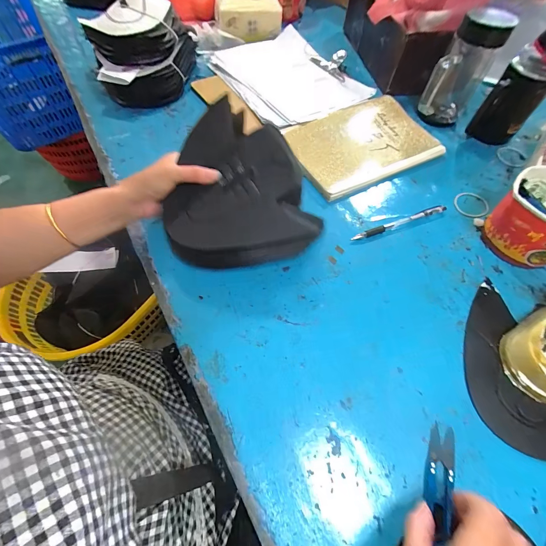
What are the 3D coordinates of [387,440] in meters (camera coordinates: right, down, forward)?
(0.115, 0.169, 0.278)

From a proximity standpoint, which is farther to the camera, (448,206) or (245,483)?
(448,206)

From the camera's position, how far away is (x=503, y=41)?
1.435ft

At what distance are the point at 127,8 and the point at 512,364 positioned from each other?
0.81m

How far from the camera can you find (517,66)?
455mm

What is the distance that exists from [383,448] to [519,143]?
609 millimetres

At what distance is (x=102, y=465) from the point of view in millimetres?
192

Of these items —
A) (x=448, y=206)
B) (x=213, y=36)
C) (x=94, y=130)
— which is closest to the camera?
(x=448, y=206)

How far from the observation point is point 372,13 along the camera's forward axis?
559 millimetres

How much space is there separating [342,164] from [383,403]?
14.43 inches

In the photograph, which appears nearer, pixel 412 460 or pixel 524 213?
pixel 412 460

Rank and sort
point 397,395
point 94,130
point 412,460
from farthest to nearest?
point 94,130, point 397,395, point 412,460

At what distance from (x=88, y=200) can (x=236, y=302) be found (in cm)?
21.3

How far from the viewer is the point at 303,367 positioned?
311 mm

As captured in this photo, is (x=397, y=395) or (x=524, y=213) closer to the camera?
(x=397, y=395)

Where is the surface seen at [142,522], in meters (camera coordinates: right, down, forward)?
(-0.113, 0.216, 0.238)

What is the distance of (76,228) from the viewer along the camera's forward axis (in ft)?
1.10

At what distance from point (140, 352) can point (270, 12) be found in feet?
2.53

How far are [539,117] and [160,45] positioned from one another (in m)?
0.76

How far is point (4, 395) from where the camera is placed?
0.583ft

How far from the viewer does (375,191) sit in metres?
0.45

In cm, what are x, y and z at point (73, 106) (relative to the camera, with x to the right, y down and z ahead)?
(-75.0, -62.6, 103.5)

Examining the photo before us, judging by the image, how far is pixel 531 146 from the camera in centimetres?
52.6
